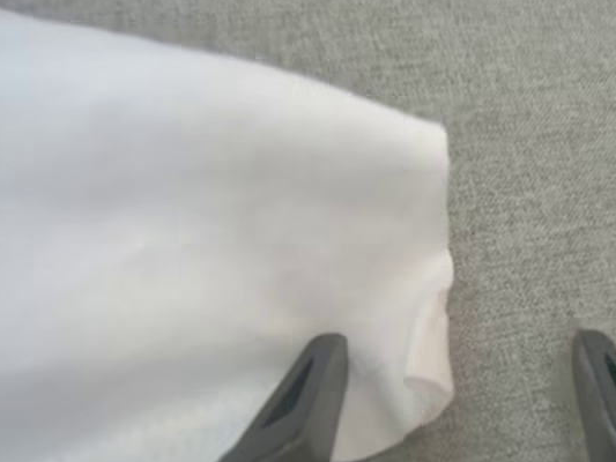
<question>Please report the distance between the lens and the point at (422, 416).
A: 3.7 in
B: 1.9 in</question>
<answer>A</answer>
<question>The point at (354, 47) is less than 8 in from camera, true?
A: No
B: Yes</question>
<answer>B</answer>
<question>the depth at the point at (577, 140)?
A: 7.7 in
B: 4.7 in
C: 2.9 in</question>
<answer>B</answer>
